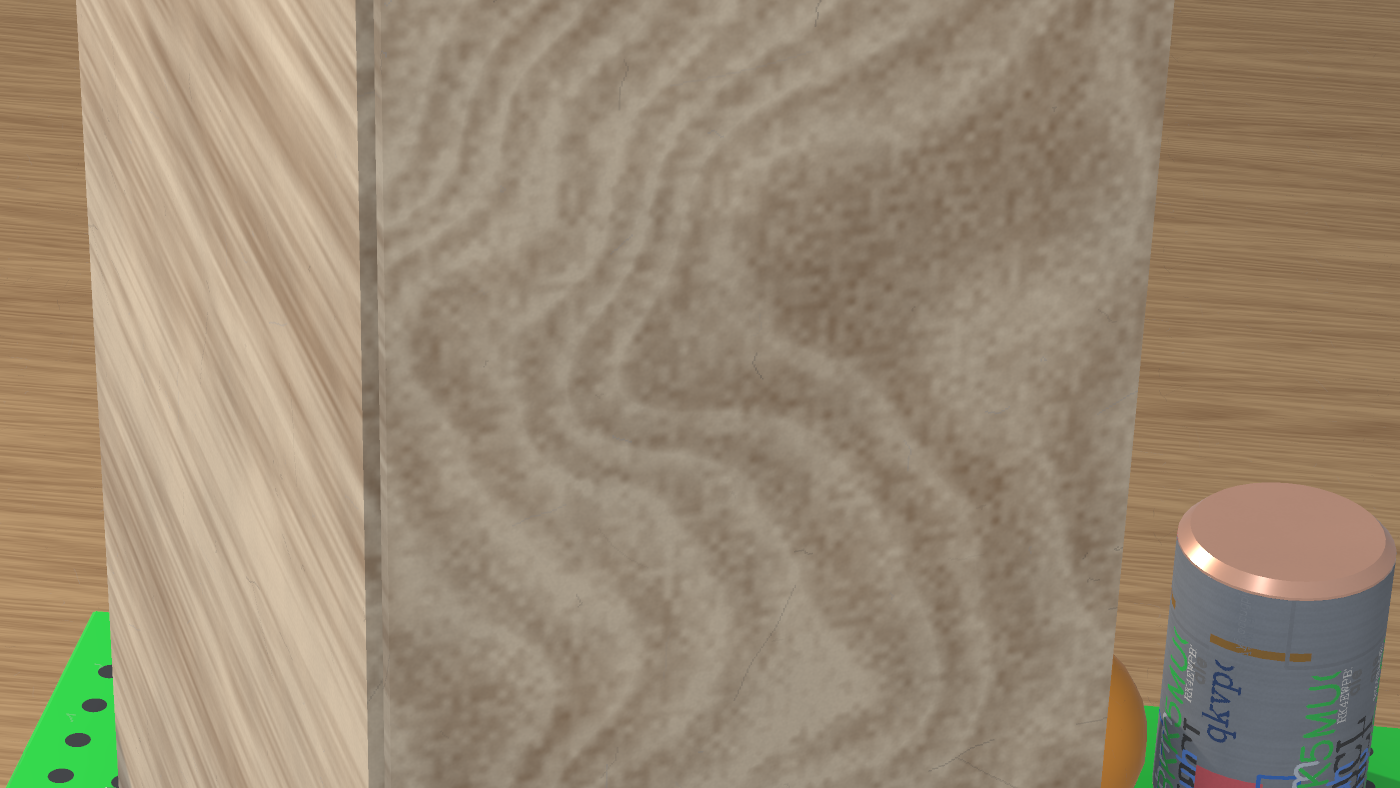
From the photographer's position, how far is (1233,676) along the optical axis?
129.5cm

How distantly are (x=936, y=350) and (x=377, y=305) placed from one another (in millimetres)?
120

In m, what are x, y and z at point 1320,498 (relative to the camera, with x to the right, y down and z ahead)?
(0.214, 0.036, 1.325)

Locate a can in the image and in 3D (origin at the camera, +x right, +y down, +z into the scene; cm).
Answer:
(1273,641), at (19.1, 8.3, 128.3)

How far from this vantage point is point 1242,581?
1.280 m

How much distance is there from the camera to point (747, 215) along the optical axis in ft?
2.518

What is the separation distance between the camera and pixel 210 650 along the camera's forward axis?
97.6cm

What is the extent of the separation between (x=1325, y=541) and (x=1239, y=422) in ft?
7.141

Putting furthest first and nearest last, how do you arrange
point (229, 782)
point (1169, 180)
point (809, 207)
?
point (1169, 180) > point (229, 782) > point (809, 207)

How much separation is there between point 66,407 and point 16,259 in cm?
30.2

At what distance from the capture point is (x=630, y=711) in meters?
0.816

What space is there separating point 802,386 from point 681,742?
0.285ft

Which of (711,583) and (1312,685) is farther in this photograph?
(1312,685)

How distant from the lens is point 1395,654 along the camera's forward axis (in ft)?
10.247

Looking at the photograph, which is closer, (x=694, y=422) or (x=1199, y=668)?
(x=694, y=422)

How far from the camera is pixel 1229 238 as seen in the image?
12.426 feet

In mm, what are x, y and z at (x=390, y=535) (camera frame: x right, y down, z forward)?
(-62, 29, 775)

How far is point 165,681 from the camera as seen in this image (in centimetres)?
105.3
